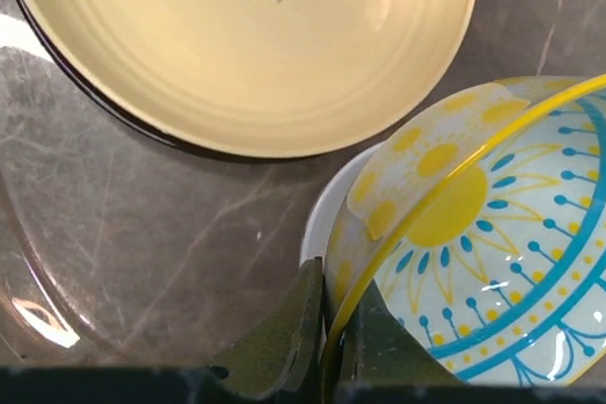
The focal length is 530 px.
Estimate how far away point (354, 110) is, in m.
0.243
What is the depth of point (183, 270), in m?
0.275
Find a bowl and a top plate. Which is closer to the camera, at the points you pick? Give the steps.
Bowl: pixel (526, 214), depth ≈ 17.7 cm
Top plate: pixel (262, 19), depth ≈ 23.9 cm
Comparison: 17.7 < 23.9
Closer: bowl
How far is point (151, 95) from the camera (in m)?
0.211
